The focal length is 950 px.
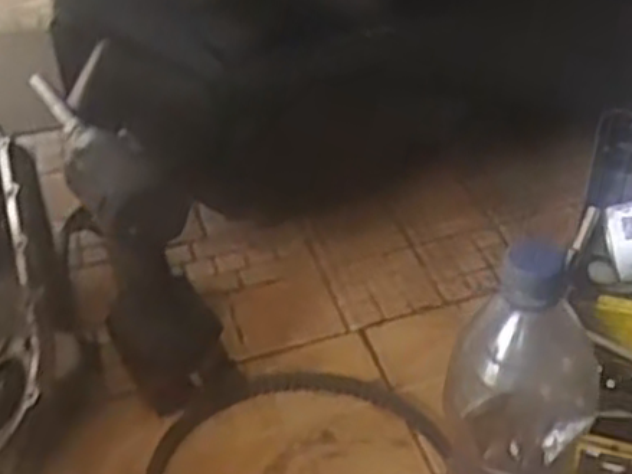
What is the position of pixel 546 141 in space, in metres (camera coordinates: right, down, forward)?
(0.252, -0.104, 1.020)

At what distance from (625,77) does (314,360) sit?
0.682 meters

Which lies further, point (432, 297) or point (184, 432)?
point (432, 297)

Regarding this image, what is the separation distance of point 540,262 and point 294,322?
1.676ft

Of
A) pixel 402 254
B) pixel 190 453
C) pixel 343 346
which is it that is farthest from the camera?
pixel 402 254

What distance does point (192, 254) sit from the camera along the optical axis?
3.506 feet

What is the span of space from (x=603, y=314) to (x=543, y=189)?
0.984 ft

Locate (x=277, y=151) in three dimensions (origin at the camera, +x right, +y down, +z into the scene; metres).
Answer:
(-0.039, -0.089, 1.023)

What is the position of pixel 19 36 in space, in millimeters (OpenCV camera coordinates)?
(-428, -293, 1486)

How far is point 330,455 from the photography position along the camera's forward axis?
826mm

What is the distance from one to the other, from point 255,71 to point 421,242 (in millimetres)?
253

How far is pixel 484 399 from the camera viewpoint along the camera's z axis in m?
0.497

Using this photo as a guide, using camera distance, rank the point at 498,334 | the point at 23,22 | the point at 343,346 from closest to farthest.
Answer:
the point at 498,334 → the point at 343,346 → the point at 23,22

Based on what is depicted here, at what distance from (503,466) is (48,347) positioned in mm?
422

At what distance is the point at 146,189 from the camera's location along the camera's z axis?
759 mm

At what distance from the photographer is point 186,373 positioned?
850mm

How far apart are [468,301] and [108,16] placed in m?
0.447

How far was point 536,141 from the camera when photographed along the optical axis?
102.3 centimetres

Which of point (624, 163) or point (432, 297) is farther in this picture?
point (432, 297)

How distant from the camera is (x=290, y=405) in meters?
0.869

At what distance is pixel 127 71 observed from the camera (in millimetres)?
1002

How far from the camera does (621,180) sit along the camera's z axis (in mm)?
848

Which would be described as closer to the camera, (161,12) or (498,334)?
(498,334)
